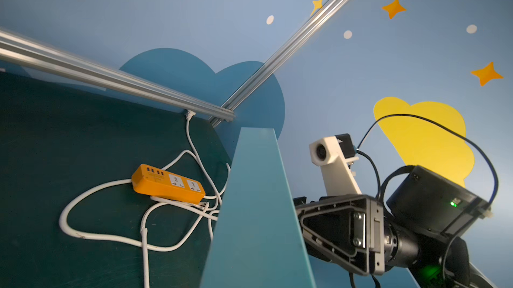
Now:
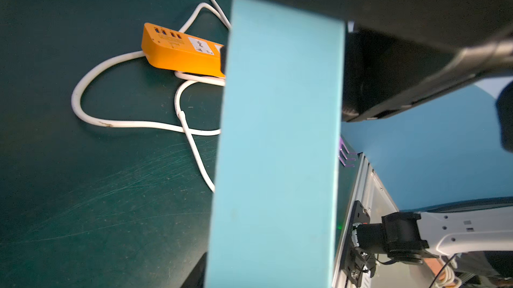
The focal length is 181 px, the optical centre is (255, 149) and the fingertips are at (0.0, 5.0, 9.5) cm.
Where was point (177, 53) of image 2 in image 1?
[157, 185]
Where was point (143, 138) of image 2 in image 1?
[104, 249]
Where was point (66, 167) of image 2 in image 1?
[25, 273]
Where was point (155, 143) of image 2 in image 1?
[112, 255]
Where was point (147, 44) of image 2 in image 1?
[137, 177]
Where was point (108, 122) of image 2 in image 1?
[82, 234]
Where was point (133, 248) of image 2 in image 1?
out of view
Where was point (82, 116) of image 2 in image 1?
[64, 227]
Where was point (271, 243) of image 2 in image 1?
out of view
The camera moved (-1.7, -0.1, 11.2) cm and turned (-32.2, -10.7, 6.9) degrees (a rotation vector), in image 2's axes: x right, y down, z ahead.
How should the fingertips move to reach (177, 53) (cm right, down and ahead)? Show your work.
In image 1: (157, 185)
Lens distortion: small, but non-square pixels can throw off triangulation
Depth ≈ 24.2 cm
Right of the camera ≈ -10.4 cm
Down from the camera ≈ -12.0 cm
From the fingertips = (right, down, depth) - fingertips = (-10.4, -12.0, 24.2) - (0.0, 5.0, 9.5) = (-10.4, -17.0, 14.7) cm
Between the fingers? no
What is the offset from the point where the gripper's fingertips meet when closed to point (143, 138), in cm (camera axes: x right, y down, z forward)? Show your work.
In image 1: (104, 249)
Lens distortion: small, but non-square pixels can throw off triangulation
Depth ≈ 22.9 cm
Right of the camera = (x - centre x) * depth / focal length = (143 - 255) * 22.9 / 181 = -14.2 cm
Down from the camera = (y - centre y) * depth / focal length = (138 - 149) * 22.9 / 181 = -1.4 cm
From the fingertips = (right, down, depth) - fingertips = (-14.2, -1.4, 22.9) - (0.0, 5.0, 9.5) = (-14.2, -6.4, 13.4) cm
Between the fingers? no
